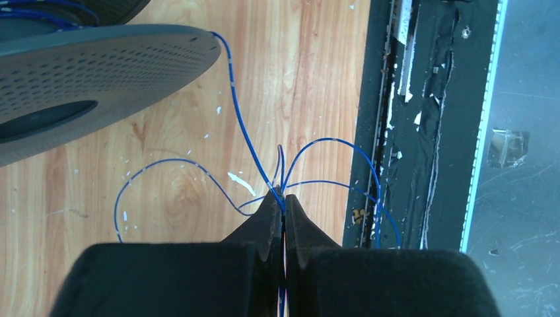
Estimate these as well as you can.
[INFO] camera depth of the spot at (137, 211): 10.0 inches
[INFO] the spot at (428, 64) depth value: 11.9 inches
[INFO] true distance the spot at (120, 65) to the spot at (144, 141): 5.9 inches
